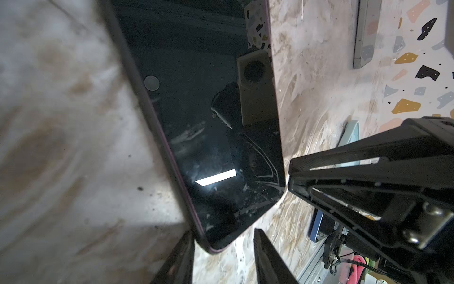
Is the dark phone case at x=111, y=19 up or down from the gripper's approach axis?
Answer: Up
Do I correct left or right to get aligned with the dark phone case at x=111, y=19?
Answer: Left!
